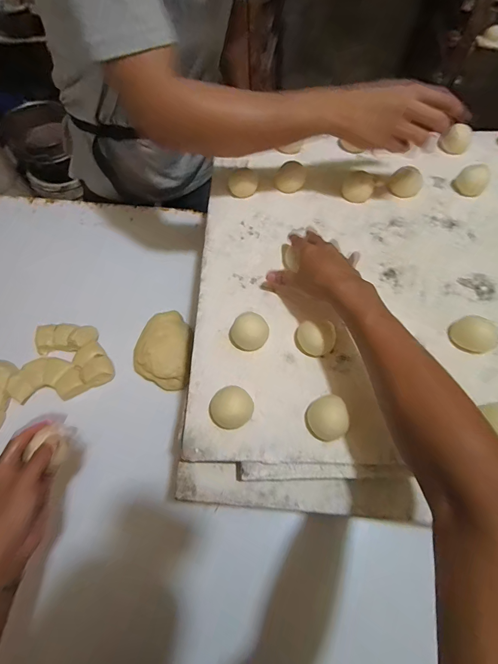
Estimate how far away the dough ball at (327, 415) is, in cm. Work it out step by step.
Endpoints: (328, 394), (328, 442)
True size ~ 5.5 cm
Size in the image = 442 - 394 = 48 px
Focal length ~ 340 px
Distance = focal length * true size / size in the image = 340 * 5.5 / 48 = 39.0 cm
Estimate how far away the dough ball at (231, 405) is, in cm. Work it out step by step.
Endpoints: (208, 408), (254, 408)
True size ~ 5.4 cm
Size in the image = 254 - 208 = 46 px
Distance = focal length * true size / size in the image = 340 * 5.4 / 46 = 39.9 cm
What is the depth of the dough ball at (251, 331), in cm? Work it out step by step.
Endpoints: (228, 332), (269, 332)
True size ~ 5.2 cm
Size in the image = 269 - 228 = 41 px
Distance = focal length * true size / size in the image = 340 * 5.2 / 41 = 43.1 cm
